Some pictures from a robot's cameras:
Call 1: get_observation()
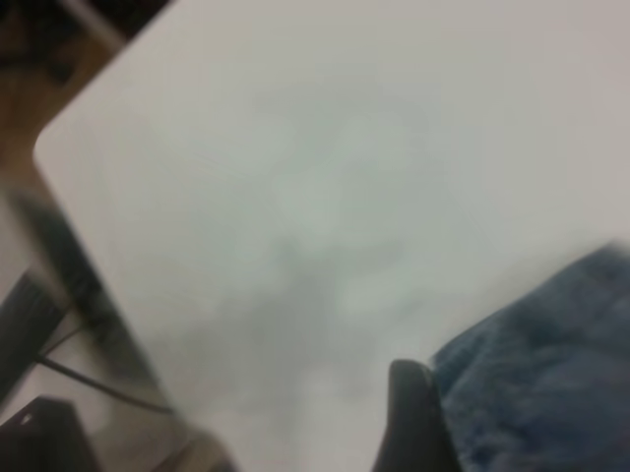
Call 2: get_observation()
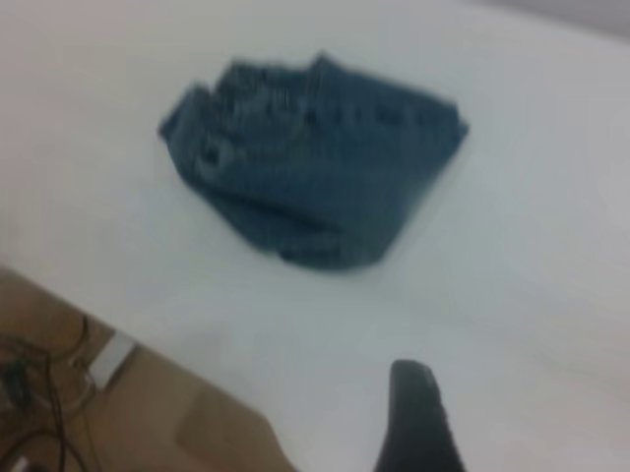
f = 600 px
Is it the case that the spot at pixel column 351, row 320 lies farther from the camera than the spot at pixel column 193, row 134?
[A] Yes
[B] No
[B]
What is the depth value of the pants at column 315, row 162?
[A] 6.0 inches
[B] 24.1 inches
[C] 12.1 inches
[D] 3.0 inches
[B]
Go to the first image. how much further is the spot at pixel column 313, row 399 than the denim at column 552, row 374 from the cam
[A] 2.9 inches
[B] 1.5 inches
[A]
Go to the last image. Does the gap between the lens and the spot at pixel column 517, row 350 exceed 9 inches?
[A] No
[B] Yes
[B]
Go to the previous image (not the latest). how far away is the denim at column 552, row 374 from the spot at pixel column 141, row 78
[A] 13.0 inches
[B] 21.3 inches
[B]
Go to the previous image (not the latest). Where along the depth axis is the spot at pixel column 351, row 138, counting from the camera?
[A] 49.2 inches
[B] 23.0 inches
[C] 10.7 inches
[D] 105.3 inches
[B]
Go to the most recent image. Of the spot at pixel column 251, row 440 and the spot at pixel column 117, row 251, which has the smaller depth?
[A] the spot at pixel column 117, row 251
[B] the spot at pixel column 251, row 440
[B]
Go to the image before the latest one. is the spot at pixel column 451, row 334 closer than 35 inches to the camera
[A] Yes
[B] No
[A]
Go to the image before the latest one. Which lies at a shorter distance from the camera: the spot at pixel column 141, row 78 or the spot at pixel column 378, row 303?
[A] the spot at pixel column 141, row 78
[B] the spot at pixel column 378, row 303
[B]
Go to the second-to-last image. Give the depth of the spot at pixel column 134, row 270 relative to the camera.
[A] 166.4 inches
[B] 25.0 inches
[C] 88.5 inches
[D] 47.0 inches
[B]
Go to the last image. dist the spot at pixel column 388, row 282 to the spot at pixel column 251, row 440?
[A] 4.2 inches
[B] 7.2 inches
[B]
